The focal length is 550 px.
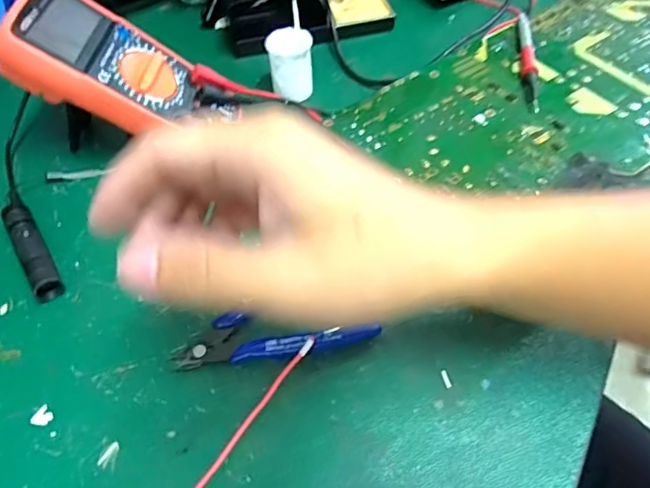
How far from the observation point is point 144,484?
11.56 inches

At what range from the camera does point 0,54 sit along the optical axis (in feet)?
1.173

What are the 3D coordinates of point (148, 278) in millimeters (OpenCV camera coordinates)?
(-59, 12, 183)

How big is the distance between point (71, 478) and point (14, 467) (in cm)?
3.4

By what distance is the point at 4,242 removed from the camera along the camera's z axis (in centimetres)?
39.7

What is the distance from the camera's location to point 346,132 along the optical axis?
0.410 metres

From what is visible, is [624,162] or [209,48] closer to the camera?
[624,162]

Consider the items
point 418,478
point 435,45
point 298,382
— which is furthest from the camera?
point 435,45

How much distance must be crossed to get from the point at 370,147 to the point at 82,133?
0.832 ft

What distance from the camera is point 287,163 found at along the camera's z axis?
18.4cm

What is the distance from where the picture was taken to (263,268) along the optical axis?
18.1 cm

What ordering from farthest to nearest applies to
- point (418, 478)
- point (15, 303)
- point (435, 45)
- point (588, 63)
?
point (435, 45)
point (588, 63)
point (15, 303)
point (418, 478)

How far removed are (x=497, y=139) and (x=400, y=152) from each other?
0.233 feet

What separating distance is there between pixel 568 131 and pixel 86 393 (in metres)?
0.367

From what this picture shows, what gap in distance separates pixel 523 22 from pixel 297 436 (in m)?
0.393

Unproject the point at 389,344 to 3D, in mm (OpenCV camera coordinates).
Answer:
(39, 61, 333)

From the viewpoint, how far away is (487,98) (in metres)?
0.423

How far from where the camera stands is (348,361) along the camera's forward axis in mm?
330

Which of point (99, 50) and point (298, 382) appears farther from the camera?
point (99, 50)

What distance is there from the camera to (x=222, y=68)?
1.712 ft

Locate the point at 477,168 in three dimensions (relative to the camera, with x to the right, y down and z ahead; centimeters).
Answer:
(10.5, -5.2, 37.6)

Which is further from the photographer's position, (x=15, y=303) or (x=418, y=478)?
(x=15, y=303)

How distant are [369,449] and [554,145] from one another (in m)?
0.244
